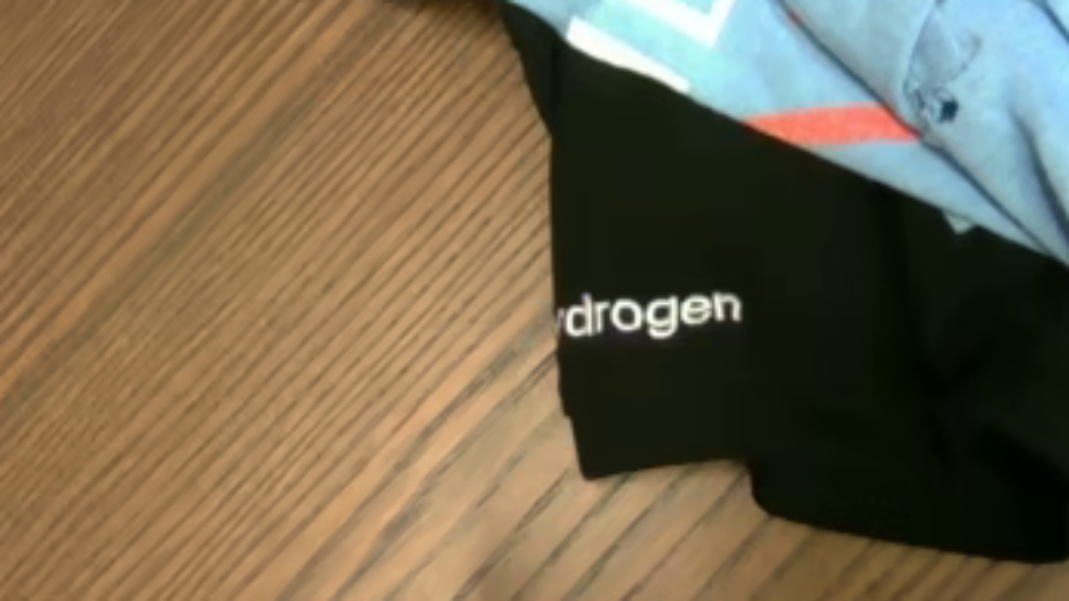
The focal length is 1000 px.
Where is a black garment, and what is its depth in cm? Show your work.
Location: (817, 337)
Endpoints: (751, 485), (889, 192)
Size in the image = √((889 - 751)² + (485 - 192)²) = 324 px
True size ≈ 6.9 cm
Distance = focal length · true size / size in the image = 1000 · 6.9 / 324 = 21.3 cm
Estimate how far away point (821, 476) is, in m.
0.218
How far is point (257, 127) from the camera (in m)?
0.254
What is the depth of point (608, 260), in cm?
22.2
